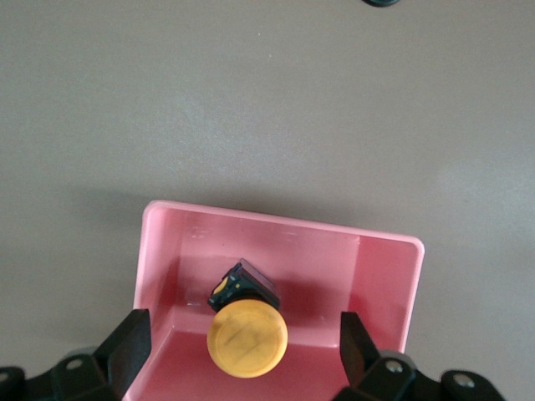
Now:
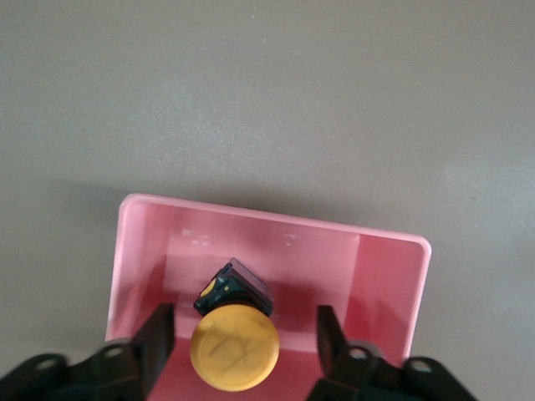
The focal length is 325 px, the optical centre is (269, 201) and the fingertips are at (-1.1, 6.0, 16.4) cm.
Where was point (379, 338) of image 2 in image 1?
[379, 332]
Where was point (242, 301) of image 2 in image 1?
[253, 296]
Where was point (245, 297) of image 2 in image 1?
[255, 294]
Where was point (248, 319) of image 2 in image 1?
[259, 312]
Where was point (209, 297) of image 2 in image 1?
[221, 294]
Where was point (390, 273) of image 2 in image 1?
[388, 271]
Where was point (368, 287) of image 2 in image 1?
[367, 285]
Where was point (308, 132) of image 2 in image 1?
[311, 141]
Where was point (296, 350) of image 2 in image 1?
[301, 343]
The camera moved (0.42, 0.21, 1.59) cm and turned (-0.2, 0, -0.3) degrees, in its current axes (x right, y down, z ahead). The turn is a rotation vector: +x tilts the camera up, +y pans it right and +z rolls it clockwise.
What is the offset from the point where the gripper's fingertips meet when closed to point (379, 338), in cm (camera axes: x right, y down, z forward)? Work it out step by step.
Match in image 1: (379, 332)
Lens distortion: small
With the camera's turn undone = (379, 332) rotated by (0.2, 0, 0.3) degrees = (378, 331)
Disparity in y = 331 - 338 = -7 px, too small to triangulate
Estimated depth ≈ 18.4 cm
Right of the camera = (x - centre x) * depth / focal length = (379 - 269) * 18.4 / 325 = 6.2 cm
Down from the camera = (y - centre y) * depth / focal length = (338 - 201) * 18.4 / 325 = 7.8 cm
Offset = (right, down, depth) - fingertips = (6.2, 7.8, 18.4) - (-1.1, 6.0, 16.4) = (7.3, 1.8, 2.0) cm
Between the fingers? no
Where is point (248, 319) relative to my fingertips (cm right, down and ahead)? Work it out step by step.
Match in image 1: (259, 312)
Lens distortion: small, but the point shifts too little to triangulate reliably
Estimated depth ≈ 14.0 cm
Right of the camera = (x - centre x) * depth / focal length = (248 - 269) * 14.0 / 325 = -0.9 cm
Down from the camera = (y - centre y) * depth / focal length = (319 - 201) * 14.0 / 325 = 5.1 cm
Offset = (right, down, depth) - fingertips = (-0.9, 5.1, 14.0) - (-1.1, 6.0, 16.4) = (0.2, -0.9, -2.4) cm
Between the fingers? maybe
